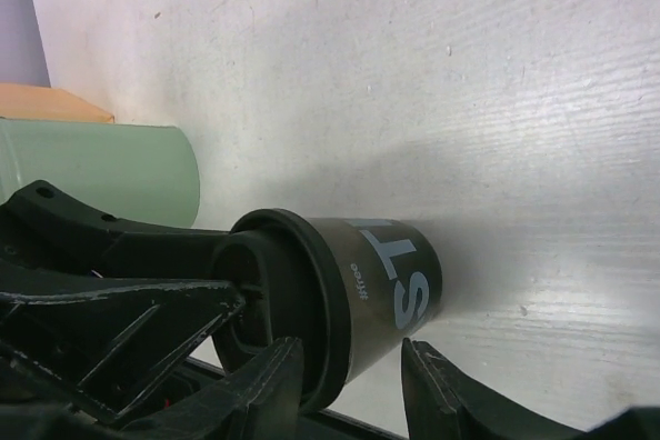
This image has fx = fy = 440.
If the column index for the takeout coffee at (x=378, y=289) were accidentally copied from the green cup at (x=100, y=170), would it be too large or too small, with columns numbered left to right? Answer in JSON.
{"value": "too small"}
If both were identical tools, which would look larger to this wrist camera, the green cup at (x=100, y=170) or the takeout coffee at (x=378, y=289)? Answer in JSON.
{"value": "the takeout coffee"}
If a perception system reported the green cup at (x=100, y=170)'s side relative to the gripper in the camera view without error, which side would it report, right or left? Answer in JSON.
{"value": "left"}
